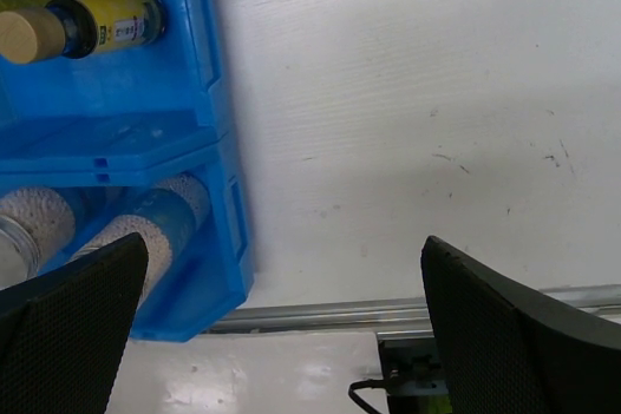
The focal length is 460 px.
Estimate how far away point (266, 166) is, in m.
0.420
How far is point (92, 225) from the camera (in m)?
0.384
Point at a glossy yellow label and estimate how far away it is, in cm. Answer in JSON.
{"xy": [128, 18], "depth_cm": 32.1}
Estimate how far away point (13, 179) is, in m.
0.332
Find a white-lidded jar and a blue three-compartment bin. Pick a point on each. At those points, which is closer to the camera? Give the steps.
White-lidded jar: pixel (4, 242), depth: about 31.1 cm
Blue three-compartment bin: pixel (132, 118), depth: about 40.5 cm
Comparison: 31.1 < 40.5
Closer to the camera: white-lidded jar
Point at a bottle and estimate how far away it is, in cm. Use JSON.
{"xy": [78, 26], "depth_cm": 28.5}
